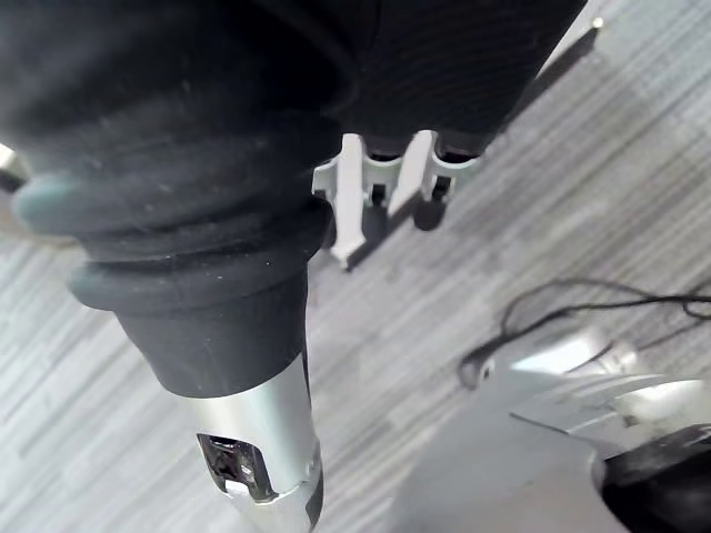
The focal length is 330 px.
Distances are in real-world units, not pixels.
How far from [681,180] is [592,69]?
24.2 centimetres

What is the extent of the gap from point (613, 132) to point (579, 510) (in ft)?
2.09

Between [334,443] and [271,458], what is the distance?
59.4cm

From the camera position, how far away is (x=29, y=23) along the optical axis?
0.141 ft

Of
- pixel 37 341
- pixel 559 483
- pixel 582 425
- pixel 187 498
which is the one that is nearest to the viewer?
pixel 559 483

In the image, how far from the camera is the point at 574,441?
175mm

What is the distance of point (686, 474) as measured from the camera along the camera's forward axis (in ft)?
0.46

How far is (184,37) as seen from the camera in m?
0.04

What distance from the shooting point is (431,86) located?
97 millimetres

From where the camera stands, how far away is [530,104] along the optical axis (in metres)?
0.61

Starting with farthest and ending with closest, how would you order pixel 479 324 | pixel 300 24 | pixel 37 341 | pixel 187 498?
pixel 37 341 → pixel 187 498 → pixel 479 324 → pixel 300 24

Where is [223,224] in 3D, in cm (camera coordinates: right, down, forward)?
(-1.9, -0.8, 5.1)

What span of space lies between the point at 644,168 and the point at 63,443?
4.367 feet

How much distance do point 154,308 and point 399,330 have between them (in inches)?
22.60

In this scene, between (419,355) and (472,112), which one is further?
(419,355)

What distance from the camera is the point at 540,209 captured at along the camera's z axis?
570 millimetres

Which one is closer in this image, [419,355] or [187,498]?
[419,355]

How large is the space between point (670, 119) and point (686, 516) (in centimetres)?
65.2

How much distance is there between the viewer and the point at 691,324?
0.47m

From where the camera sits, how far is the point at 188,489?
0.69m

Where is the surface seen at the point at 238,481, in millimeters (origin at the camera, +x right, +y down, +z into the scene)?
(-24, 43, 72)

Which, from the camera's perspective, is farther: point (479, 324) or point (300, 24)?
point (479, 324)

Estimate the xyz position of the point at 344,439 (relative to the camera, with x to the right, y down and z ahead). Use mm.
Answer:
(-8, 283, 602)
